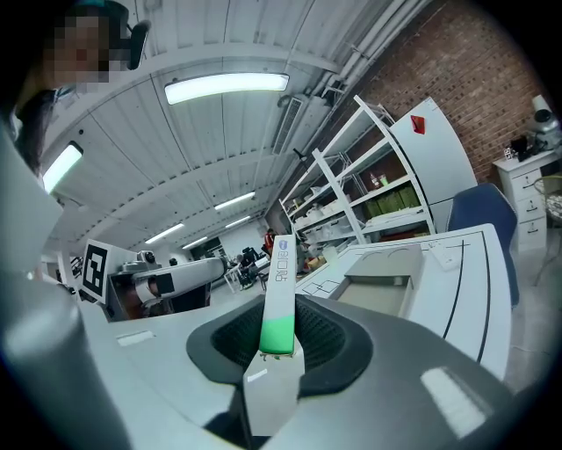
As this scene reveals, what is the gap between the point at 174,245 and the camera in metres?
4.687

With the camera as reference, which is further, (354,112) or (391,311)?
(354,112)

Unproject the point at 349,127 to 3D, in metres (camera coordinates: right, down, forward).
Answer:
(0.800, -1.165, 1.229)

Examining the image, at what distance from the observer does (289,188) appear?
4.210 meters

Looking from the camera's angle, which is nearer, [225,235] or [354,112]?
[354,112]

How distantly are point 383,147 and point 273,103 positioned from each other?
5.058 ft

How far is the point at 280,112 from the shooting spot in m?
1.789

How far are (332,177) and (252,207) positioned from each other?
4306 millimetres

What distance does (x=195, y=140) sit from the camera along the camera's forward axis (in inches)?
61.41

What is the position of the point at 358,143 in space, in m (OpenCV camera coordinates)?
(1.229, -1.321, 1.729)

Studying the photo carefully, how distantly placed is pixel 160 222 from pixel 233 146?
2.932 m

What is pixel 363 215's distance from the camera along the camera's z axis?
6.844 ft

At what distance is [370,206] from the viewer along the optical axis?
1.705 meters

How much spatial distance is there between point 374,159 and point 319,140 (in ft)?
4.268

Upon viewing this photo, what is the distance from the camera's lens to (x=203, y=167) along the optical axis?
216.3 centimetres

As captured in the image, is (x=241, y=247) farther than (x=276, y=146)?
Yes

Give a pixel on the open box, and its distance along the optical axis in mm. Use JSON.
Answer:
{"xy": [386, 284], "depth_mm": 328}

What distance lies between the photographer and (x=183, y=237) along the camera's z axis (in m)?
4.862
